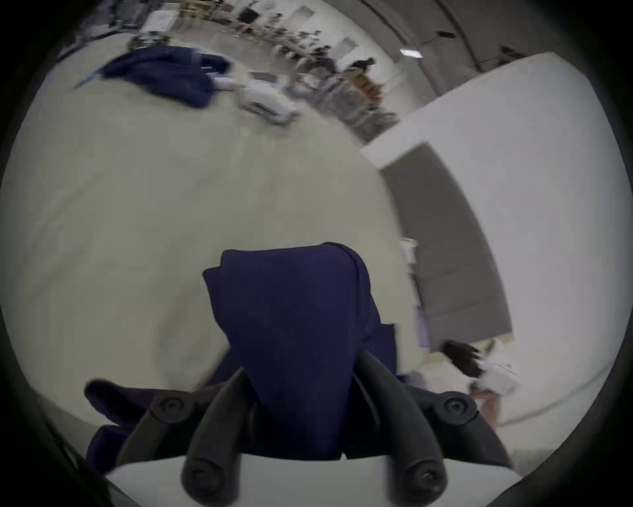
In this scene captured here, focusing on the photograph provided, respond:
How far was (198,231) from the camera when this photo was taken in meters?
0.228

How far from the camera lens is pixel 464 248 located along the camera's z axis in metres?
0.639

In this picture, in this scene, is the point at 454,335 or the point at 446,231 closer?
the point at 454,335

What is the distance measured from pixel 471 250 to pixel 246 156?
0.861 meters

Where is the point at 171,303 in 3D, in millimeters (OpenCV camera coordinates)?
(-171, 58, 173)

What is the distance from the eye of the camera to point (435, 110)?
38.43 inches

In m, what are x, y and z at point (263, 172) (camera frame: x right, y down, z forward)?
(-0.113, -0.174, 0.364)

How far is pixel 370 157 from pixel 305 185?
1182 mm

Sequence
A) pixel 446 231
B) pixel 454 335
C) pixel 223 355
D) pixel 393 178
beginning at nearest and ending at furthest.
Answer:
pixel 223 355 → pixel 454 335 → pixel 446 231 → pixel 393 178

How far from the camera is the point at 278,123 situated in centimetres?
48.2

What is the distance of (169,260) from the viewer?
0.615 ft

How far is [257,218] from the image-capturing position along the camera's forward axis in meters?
0.314

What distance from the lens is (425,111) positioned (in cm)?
104.8

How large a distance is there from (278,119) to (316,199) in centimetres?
27.1

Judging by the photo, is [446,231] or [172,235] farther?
[446,231]

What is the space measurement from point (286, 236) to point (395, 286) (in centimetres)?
48.1

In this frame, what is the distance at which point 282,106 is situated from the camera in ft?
1.343

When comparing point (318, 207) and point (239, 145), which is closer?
point (239, 145)

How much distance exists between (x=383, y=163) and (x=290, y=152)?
39.66 inches

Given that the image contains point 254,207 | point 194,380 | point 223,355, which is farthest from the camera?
point 254,207

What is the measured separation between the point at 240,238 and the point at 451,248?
815 millimetres

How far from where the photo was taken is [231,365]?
195mm

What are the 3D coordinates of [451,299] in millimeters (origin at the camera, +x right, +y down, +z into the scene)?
(550, 184, 628)
